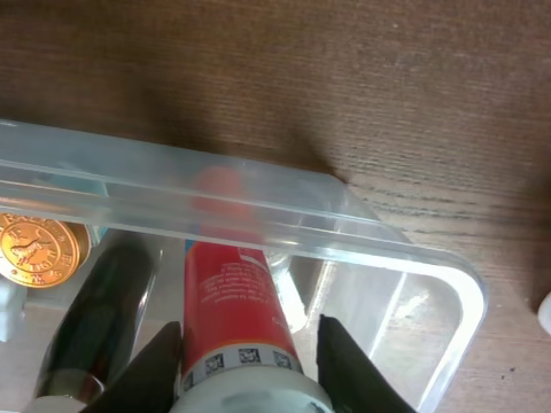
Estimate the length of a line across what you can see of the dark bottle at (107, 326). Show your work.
Actual size: about 3.2 cm
Edge pixels: (70, 306), (135, 341)
Apparent size = sqrt((135 - 70)^2 + (341 - 306)^2) = 74 px
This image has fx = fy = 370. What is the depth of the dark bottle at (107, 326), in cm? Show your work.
Depth = focal length * actual size / apparent size = 370 * 3.2 / 74 = 16.0 cm
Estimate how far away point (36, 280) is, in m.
0.156
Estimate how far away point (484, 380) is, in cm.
26.4
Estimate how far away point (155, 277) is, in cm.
22.2
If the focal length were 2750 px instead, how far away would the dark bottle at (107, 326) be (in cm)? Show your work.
Depth = focal length * actual size / apparent size = 2750 * 3.2 / 74 = 118.9 cm
